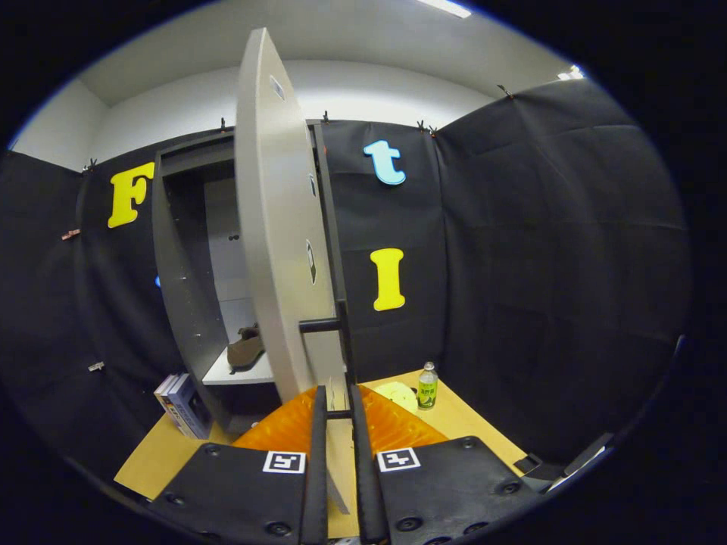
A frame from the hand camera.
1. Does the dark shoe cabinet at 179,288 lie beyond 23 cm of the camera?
yes
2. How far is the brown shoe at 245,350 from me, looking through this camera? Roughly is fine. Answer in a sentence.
The scene depth at the brown shoe at 245,350 is 51 cm.
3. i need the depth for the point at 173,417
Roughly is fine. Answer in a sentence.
The z-distance from the camera to the point at 173,417 is 42 cm.
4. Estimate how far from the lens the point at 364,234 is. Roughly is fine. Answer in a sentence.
The scene depth at the point at 364,234 is 99 cm.
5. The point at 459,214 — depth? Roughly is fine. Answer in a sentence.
Along the camera's viewing axis, the point at 459,214 is 100 cm out.
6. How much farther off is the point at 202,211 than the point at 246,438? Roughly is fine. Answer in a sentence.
The camera's distance to the point at 202,211 is greater than its distance to the point at 246,438 by 54 cm.
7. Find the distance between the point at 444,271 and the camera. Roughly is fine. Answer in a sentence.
The distance from the camera to the point at 444,271 is 111 cm.
